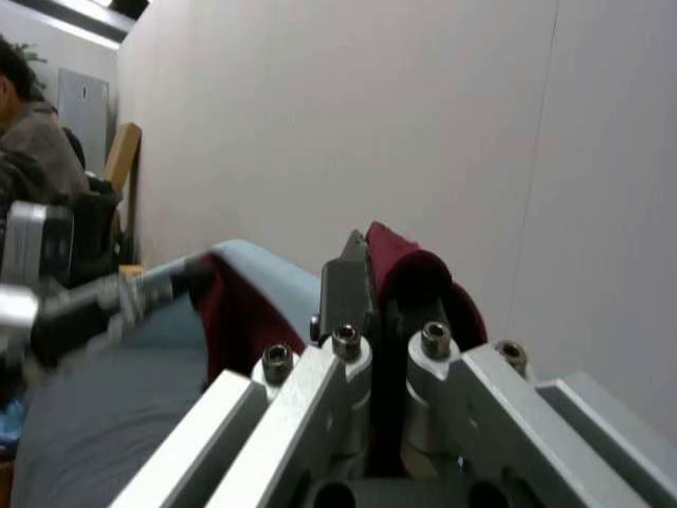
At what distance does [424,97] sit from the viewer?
0.847 metres

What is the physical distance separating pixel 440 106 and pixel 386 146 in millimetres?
169

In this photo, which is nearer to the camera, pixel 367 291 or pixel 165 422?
pixel 367 291

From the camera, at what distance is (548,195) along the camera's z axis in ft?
2.149

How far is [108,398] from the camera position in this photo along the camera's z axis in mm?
982

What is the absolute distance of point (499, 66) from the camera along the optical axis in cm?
71.3

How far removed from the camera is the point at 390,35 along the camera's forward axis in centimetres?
93.0

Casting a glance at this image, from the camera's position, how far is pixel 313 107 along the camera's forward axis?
1.189 metres

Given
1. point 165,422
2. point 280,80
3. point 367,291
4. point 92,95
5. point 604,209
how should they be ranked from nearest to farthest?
point 367,291, point 604,209, point 165,422, point 280,80, point 92,95

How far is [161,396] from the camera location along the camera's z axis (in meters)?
1.039

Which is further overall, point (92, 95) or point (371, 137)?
point (92, 95)

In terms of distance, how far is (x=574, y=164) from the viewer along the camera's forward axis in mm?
621

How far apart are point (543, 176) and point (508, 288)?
0.179 m

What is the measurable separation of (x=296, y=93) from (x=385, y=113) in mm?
462

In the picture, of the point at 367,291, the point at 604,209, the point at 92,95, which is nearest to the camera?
the point at 367,291

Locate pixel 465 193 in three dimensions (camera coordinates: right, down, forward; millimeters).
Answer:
(291, -104, 772)

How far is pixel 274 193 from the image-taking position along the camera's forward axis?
4.512ft

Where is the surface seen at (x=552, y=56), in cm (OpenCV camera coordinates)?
(40.8, -28.0, 64.4)

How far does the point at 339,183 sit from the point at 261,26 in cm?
77.2

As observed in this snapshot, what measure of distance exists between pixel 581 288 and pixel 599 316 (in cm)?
4.5

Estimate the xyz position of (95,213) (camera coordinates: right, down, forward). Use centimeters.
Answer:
(-121.8, -15.6, 171.7)

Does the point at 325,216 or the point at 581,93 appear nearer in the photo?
the point at 581,93

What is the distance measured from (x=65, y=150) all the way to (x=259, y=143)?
3.131 feet
